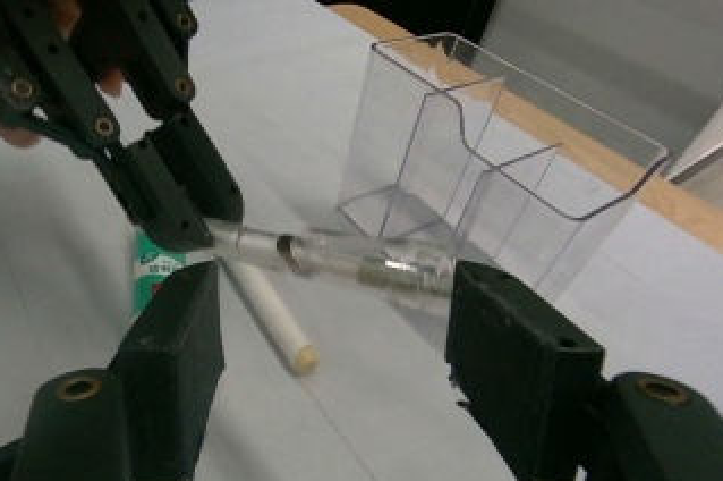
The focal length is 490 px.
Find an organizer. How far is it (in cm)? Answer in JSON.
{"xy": [495, 171], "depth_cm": 20.2}
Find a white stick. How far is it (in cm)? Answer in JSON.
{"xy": [277, 321], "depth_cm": 23.0}
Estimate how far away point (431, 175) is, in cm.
23.1
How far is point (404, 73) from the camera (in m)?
0.224
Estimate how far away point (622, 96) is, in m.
1.475
